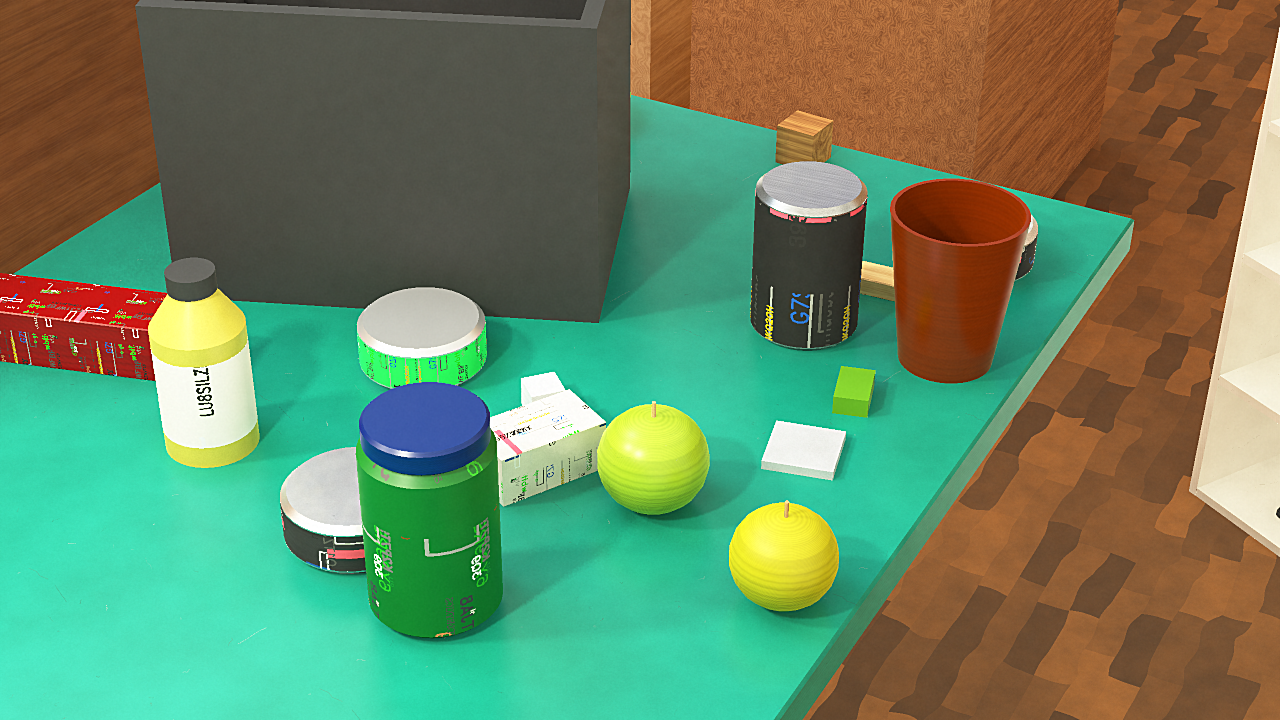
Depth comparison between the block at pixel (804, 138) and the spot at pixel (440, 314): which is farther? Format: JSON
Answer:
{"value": "block at pixel (804, 138)"}
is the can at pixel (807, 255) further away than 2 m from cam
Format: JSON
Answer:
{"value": false}
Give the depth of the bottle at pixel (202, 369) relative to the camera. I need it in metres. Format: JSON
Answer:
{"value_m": 1.20}
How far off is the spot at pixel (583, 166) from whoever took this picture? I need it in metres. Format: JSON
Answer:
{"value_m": 1.31}
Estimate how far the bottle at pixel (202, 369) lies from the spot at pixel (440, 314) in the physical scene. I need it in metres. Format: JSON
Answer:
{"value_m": 0.18}
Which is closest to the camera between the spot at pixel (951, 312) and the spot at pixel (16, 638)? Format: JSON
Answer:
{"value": "spot at pixel (16, 638)"}
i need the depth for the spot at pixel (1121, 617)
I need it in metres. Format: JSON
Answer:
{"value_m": 2.49}
